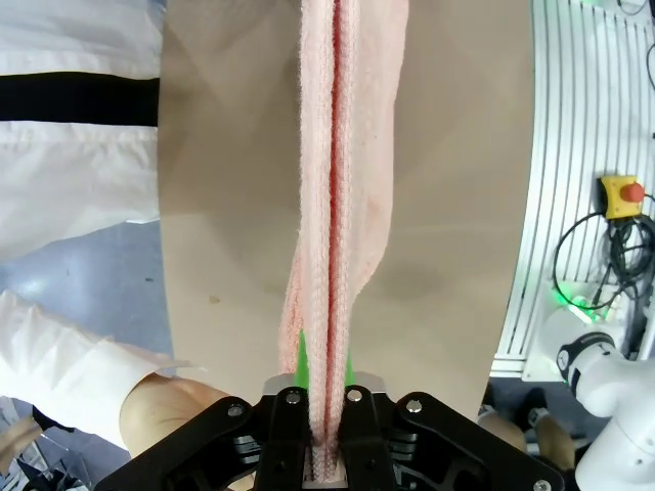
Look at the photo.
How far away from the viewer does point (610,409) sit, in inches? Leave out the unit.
16.7
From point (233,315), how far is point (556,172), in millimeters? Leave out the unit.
658
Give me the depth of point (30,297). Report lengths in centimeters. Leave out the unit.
185.1
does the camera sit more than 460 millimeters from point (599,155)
Yes
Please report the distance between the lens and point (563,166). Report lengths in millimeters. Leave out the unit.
600
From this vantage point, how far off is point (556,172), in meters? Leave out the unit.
0.607
